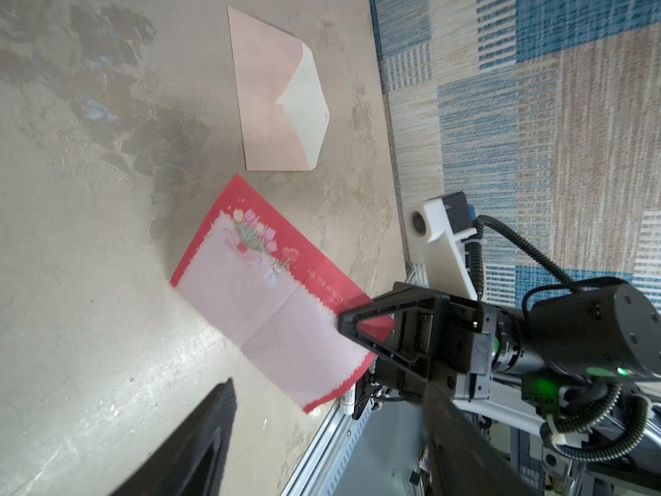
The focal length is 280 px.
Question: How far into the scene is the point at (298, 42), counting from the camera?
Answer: 0.378 m

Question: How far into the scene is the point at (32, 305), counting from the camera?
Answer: 0.183 m

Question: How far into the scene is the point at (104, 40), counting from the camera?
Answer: 0.206 m

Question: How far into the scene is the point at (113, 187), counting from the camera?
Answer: 0.215 m

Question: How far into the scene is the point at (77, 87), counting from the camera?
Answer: 0.195 m

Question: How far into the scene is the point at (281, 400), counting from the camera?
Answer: 0.380 m

